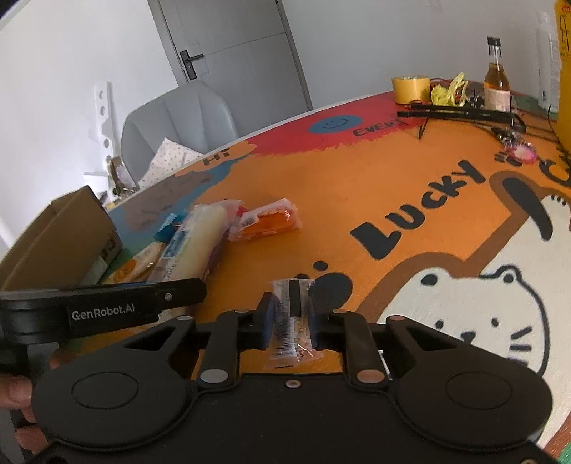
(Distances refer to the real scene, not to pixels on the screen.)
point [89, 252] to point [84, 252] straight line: 0.8 centimeters
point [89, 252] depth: 24.8 centimeters
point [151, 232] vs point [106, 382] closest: point [106, 382]
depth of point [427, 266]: 17.0 centimeters
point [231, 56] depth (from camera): 152.6 centimeters
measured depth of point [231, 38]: 144.6 centimeters
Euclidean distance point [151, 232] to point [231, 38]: 178.8 centimeters
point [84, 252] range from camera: 24.1 centimeters
